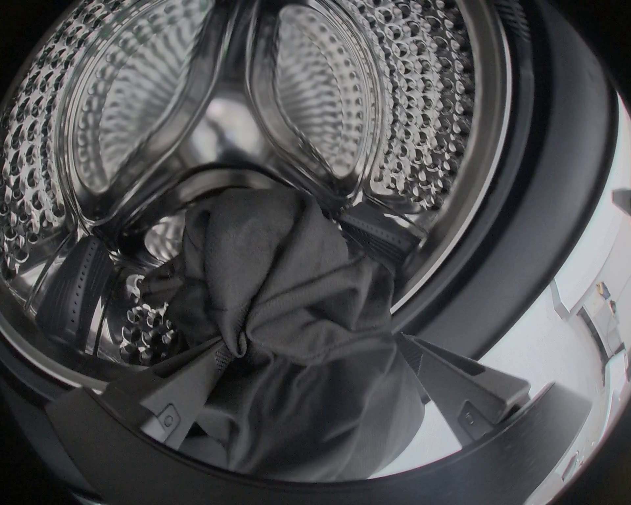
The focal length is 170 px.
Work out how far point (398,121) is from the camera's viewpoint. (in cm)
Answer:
20.2 cm.
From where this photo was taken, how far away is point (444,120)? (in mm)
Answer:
144 mm.
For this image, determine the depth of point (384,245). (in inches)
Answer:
8.4 in.
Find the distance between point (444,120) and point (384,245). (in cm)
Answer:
18.2 cm.
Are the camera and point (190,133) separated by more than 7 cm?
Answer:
Yep.
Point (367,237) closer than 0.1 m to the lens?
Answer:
Nope.
